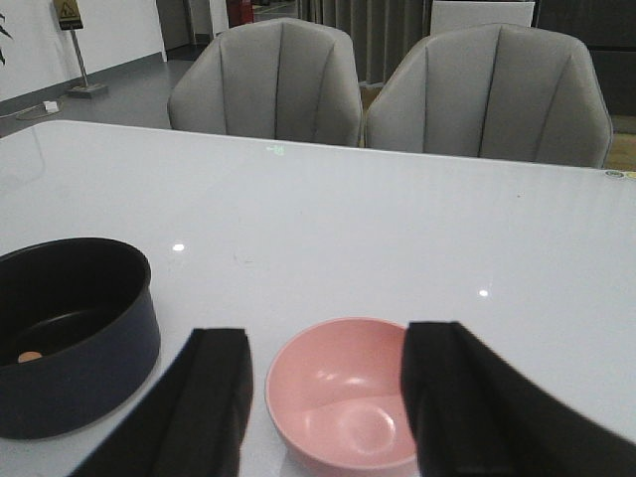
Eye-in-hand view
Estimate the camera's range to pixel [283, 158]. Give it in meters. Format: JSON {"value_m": 0.867}
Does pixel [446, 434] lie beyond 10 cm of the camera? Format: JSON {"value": false}
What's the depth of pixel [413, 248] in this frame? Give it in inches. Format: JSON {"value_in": 23.6}
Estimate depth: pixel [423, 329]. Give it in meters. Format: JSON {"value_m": 0.115}
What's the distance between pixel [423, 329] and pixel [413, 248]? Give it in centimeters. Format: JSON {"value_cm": 49.5}
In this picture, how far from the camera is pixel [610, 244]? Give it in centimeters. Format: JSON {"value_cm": 59.6}
